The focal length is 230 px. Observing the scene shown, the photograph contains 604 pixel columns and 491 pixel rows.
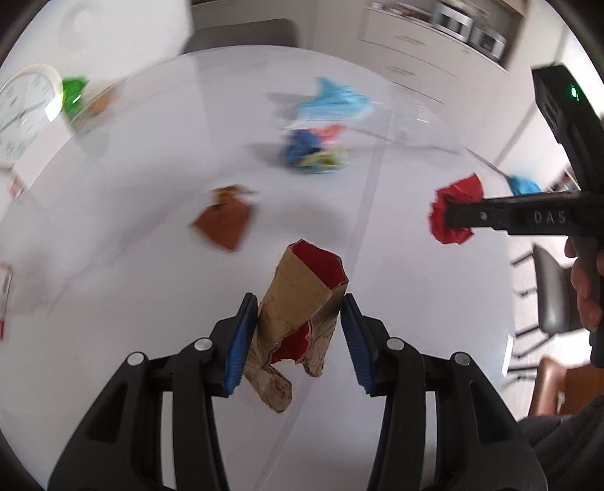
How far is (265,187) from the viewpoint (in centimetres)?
25.5

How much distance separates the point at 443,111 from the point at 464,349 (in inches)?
81.47

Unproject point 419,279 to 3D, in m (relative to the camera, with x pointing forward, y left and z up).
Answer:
(0.215, -0.126, -0.033)

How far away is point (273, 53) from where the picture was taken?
51.8cm

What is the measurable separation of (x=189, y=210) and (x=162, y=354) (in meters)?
0.154

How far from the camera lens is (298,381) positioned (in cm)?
16.7

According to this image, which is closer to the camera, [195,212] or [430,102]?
[195,212]

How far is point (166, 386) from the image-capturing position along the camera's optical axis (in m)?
0.061

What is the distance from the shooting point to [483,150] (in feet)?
4.941

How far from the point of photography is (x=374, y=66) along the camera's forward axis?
1.370 m

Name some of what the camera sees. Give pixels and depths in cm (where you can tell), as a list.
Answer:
- white table (132,340): 16.7 cm
- light blue bag (332,100): 29.9 cm
- white wall clock (25,113)
- brown packet (225,221): 22.8 cm
- green wrapper (74,94)
- crumpled brown paper cup (302,310): 9.2 cm

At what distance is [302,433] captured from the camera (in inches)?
5.73

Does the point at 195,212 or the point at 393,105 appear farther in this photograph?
the point at 393,105

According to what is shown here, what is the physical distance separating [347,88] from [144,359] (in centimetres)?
39.5

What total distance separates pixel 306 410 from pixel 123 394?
153 mm

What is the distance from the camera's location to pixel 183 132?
305 millimetres

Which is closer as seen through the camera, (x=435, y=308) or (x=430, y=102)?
(x=435, y=308)

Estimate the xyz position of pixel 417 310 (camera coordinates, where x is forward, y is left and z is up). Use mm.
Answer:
(199, -117, -62)
